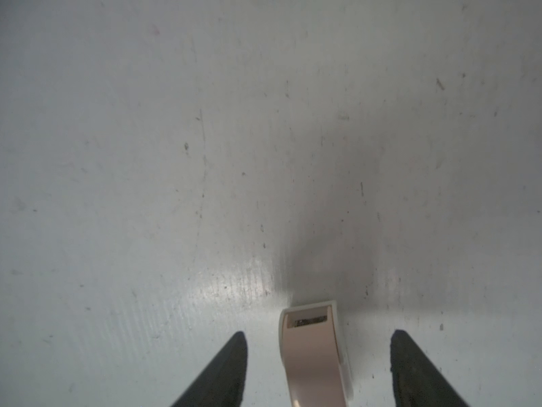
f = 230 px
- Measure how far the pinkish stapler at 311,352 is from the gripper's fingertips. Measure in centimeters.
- 0.6 centimeters
